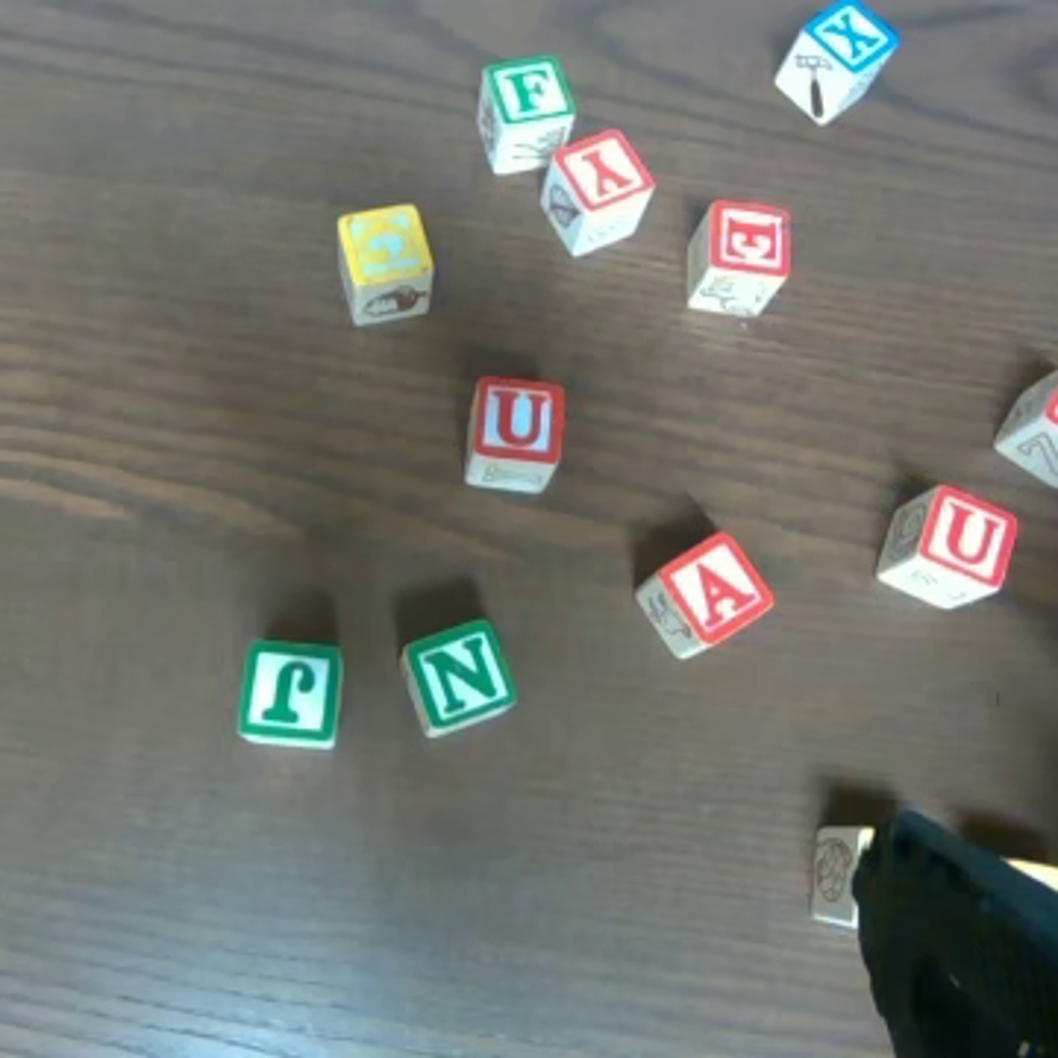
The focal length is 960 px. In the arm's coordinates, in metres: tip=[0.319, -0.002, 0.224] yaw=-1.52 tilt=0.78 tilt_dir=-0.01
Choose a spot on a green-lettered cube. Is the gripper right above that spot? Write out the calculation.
Green-lettered cube: at (292, 677)
Spot straight below the gripper: (362, 854)
Offset right in the picture: about -0.024 m
Offset up in the picture: about 0.052 m
Picture right, in the arm's axes = (cos(yaw), sin(yaw)) = (cos(-1.52), sin(-1.52)) = (0.051, -0.999)
Picture up, in the arm's axes = (-sin(yaw), cos(yaw)) = (0.999, 0.051)
Move = offset right * picture right + offset up * picture up = -0.024 * (0.051, -0.999) + 0.052 * (0.999, 0.051) = (0.051, 0.027) m
New position = tip + move = (0.319, -0.002) + (0.051, 0.027) = (0.370, 0.025) m
Length of the move = sqrt(0.051^2 + 0.027^2) = 0.058 m
Lined up (within 0.02 m)? 0.058 >= 0.02, so no
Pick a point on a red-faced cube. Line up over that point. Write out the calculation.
Red-faced cube: at (703, 598)
Spot straight below the gripper: (362, 854)
Offset right in the picture: about 0.109 m
Offset up in the picture: about 0.082 m
Picture right, in the arm's axes = (cos(yaw), sin(yaw)) = (cos(-1.52), sin(-1.52)) = (0.051, -0.999)
Picture up, in the arm's axes = (-sin(yaw), cos(yaw)) = (0.999, 0.051)
Move = offset right * picture right + offset up * picture up = 0.109 * (0.051, -0.999) + 0.082 * (0.999, 0.051) = (0.087, -0.105) m
New position = tip + move = (0.319, -0.002) + (0.087, -0.105) = (0.406, -0.107) m
Length of the move = sqrt(0.087^2 + (-0.105)^2) = 0.136 m
Lined up before moving (within 0.02 m)? 0.136 >= 0.02, so no
